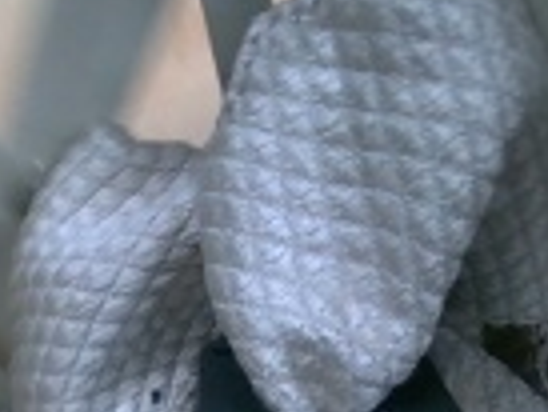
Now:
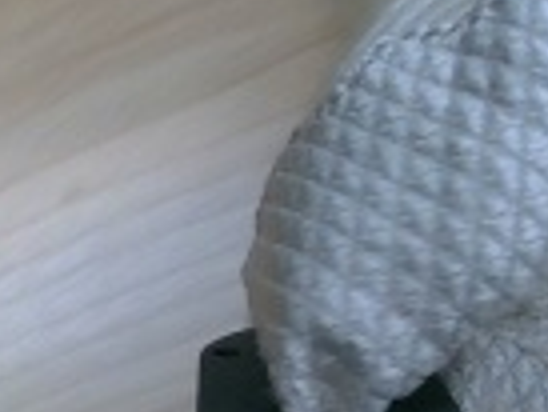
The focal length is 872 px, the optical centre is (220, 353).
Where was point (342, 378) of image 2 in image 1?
moved
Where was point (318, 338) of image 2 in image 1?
moved
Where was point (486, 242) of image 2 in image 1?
moved
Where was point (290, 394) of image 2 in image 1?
moved
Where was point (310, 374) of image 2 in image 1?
moved
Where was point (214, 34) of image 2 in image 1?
out of view
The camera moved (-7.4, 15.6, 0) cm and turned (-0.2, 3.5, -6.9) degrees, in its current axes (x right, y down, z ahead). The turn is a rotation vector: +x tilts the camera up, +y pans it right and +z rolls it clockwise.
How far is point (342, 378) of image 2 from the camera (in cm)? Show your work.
Same point in image 1: it moved, so can't triangulate
Estimated depth ≈ 9.2 cm
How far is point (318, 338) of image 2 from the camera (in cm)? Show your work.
Same point in image 1: it moved, so can't triangulate
Estimated depth ≈ 9.2 cm
